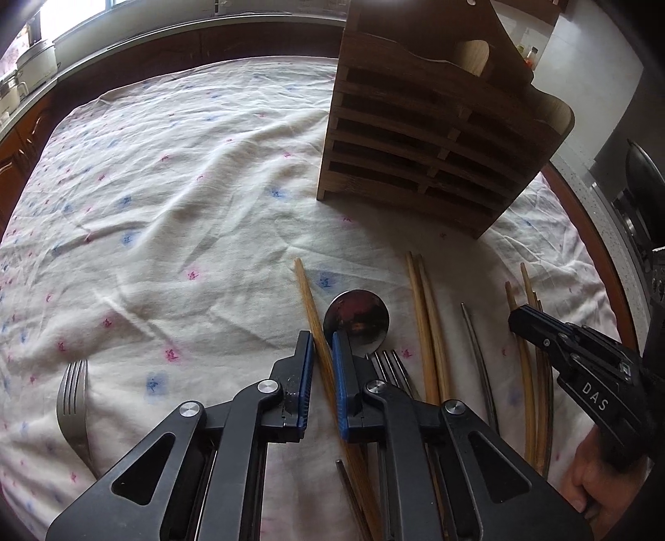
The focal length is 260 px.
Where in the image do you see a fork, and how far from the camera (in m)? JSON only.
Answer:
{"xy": [397, 372], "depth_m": 0.125}

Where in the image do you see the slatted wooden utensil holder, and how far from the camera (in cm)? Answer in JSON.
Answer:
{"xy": [416, 146], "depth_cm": 12.8}

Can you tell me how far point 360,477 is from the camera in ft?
0.312

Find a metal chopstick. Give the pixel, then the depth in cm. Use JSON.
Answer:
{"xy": [473, 336], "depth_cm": 14.0}

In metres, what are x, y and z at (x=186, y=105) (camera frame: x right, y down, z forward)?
(-0.157, -0.198, 0.224)

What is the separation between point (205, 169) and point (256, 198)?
2.06 inches

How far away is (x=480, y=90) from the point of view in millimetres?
86

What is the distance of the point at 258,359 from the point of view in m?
0.118

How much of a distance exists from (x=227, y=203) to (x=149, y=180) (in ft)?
0.259

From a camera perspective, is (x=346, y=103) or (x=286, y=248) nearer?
(x=346, y=103)

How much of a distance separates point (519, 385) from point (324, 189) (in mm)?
198

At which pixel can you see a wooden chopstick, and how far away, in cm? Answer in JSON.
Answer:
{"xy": [306, 287], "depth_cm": 14.0}

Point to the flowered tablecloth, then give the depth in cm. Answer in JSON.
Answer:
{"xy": [187, 187], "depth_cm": 16.1}

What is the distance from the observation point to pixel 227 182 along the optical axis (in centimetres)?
16.9

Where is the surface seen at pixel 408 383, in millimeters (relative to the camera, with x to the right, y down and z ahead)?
(47, 58, 121)

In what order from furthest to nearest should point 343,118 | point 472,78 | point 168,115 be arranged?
point 168,115 > point 343,118 > point 472,78

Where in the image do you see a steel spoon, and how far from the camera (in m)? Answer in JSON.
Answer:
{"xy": [358, 318], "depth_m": 0.123}

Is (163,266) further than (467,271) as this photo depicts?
No

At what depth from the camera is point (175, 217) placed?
14.8cm

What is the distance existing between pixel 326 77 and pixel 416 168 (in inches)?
10.48

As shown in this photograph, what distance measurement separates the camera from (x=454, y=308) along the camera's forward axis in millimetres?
148

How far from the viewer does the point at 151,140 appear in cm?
18.7

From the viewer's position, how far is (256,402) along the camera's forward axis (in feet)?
0.216
